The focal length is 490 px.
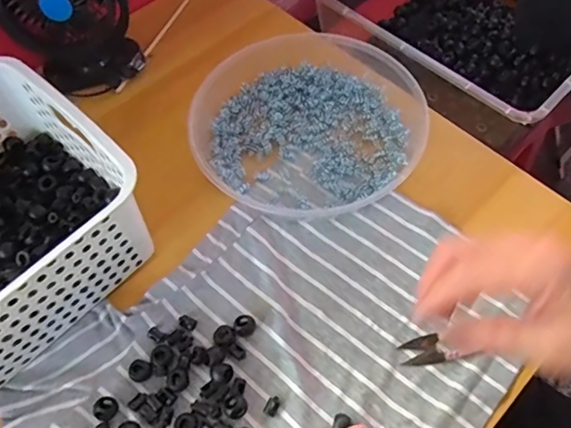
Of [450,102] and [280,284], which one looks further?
[450,102]

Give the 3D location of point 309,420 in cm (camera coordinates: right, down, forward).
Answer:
(1.8, 15.7, 37.3)

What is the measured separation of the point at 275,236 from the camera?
0.452m

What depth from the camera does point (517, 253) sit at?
0.255 meters

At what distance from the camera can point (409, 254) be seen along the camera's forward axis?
0.439 m

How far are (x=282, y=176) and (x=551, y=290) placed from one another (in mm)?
286

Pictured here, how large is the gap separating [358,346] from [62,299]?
0.768 ft

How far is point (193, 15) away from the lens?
2.024 ft

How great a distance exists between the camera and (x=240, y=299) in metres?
0.425

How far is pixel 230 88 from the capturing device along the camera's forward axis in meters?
0.530

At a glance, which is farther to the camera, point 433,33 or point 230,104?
point 433,33

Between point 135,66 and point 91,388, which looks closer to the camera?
point 91,388

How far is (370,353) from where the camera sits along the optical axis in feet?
1.304

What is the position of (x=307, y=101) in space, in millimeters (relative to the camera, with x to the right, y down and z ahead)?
(24, -120, 523)

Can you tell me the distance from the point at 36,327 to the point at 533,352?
0.341 m

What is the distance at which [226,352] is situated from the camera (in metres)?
0.396

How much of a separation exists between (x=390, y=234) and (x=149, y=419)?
0.254 metres

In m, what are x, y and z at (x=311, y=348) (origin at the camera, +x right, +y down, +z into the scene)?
(0.022, 0.110, 0.401)

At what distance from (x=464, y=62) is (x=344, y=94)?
0.191 metres

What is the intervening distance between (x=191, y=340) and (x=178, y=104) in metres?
0.290

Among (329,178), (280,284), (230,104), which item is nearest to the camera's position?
(280,284)

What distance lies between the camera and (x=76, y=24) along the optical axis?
1.776 feet

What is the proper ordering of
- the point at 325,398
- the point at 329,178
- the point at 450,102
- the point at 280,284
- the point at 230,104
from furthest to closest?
the point at 450,102 > the point at 230,104 > the point at 329,178 > the point at 280,284 > the point at 325,398
